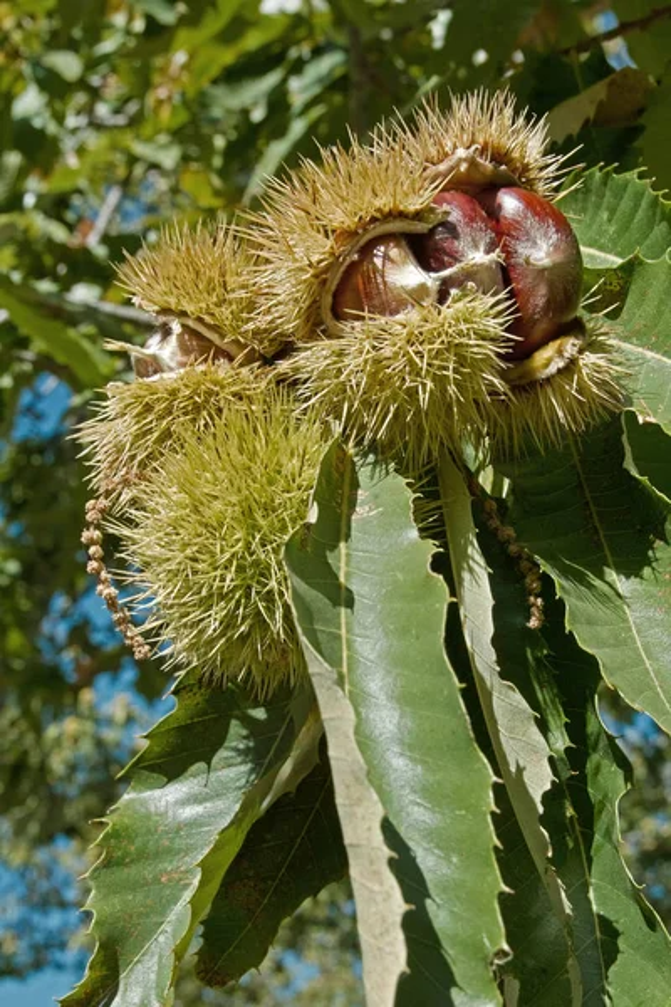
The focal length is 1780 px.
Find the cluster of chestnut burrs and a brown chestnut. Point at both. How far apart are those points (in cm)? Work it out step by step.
Cluster of chestnut burrs: at (343, 349), depth ≈ 33.7 cm
Brown chestnut: at (535, 264), depth ≈ 33.6 cm
Offset across the image ≈ 4.0 cm
Depth offset = 33.7 - 33.6 = 0.1 cm
Straight-line distance = √(offset across the image² + depth offset²) = √(4.0² + 0.1²) = 4.0 cm
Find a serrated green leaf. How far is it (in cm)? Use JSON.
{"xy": [272, 878], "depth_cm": 37.8}
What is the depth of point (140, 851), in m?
0.36
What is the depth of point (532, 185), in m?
0.36
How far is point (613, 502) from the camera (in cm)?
36.3
